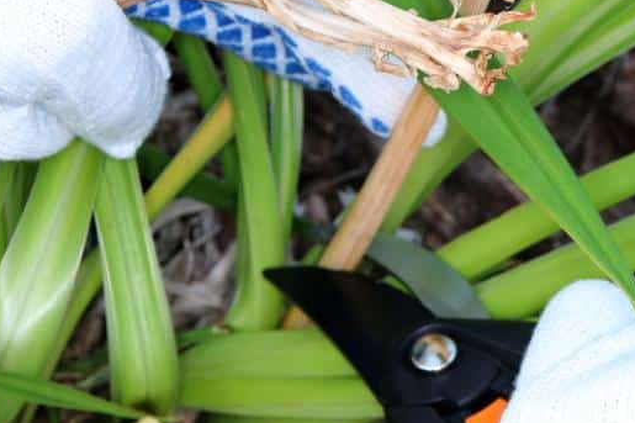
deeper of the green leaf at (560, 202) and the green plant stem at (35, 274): The green plant stem.
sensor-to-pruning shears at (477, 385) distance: 21 inches.
